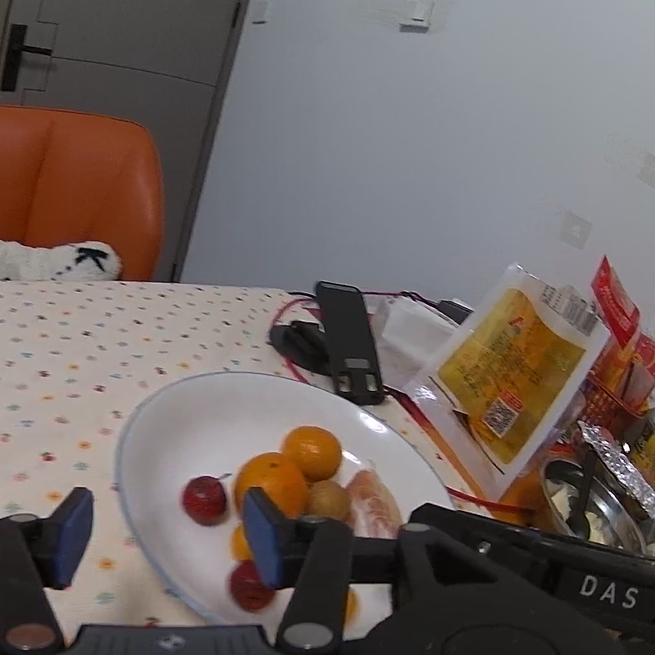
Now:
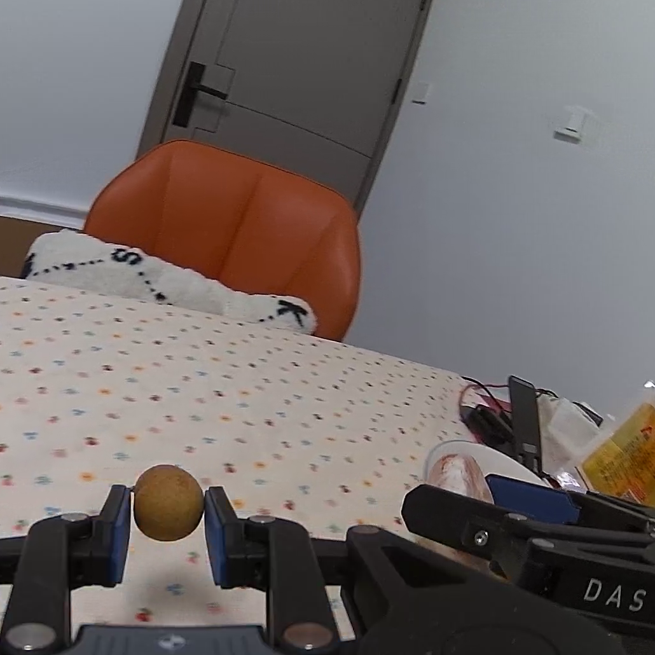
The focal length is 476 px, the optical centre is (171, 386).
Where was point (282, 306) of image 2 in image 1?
[80, 253]
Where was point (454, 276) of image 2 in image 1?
[309, 190]
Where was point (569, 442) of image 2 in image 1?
[415, 348]
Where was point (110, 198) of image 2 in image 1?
out of view
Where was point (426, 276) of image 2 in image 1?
[282, 195]
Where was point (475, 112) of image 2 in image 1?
[316, 20]
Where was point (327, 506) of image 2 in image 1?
[14, 482]
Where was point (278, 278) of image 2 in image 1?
[78, 225]
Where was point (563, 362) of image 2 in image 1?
[436, 260]
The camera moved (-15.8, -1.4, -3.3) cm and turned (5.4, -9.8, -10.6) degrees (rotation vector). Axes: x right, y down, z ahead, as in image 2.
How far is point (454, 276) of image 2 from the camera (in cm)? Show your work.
In image 1: (309, 190)
Lens distortion: too large to triangulate
Estimated depth ≈ 118.3 cm
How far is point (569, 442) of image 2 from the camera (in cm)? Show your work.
In image 1: (415, 348)
Lens distortion: too large to triangulate
Estimated depth ≈ 40.1 cm
